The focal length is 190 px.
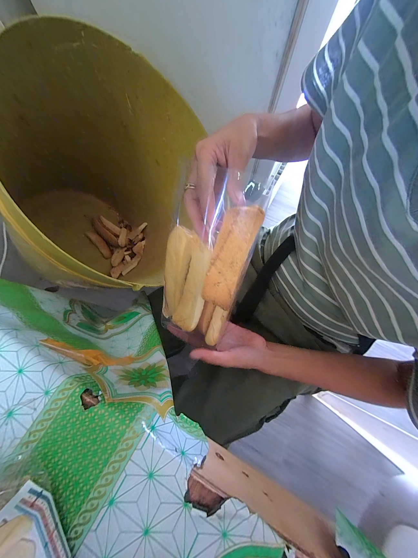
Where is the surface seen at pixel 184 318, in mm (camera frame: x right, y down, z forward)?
(-36, 57, 272)

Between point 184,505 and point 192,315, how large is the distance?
0.574 ft

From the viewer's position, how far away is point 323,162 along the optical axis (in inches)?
8.29

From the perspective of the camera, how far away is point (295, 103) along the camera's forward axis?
374 mm

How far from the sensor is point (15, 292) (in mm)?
231

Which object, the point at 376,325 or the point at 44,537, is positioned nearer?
the point at 44,537

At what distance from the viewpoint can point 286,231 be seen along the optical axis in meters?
0.368

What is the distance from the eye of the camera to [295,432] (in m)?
0.661

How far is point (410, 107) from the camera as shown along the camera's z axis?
131 millimetres

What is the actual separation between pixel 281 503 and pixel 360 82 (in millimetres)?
347

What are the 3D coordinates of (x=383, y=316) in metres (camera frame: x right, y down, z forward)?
(0.189, 0.041, 0.201)

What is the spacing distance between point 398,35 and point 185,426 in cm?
33.6

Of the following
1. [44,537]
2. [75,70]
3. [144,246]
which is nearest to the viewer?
[44,537]

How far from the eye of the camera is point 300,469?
2.005 ft

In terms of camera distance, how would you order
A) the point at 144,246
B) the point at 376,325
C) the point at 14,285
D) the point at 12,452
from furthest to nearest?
the point at 144,246 → the point at 14,285 → the point at 376,325 → the point at 12,452

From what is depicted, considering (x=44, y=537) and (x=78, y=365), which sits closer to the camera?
(x=44, y=537)

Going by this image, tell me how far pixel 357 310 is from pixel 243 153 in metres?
0.230

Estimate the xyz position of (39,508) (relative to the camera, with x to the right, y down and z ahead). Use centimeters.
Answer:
(-8.7, 11.8, 9.6)

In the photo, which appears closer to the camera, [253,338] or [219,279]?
[219,279]

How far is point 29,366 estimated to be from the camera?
13.0 centimetres

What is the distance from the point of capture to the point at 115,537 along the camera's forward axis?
0.347 ft

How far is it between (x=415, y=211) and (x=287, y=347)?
0.779 feet

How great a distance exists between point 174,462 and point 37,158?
69.8 centimetres
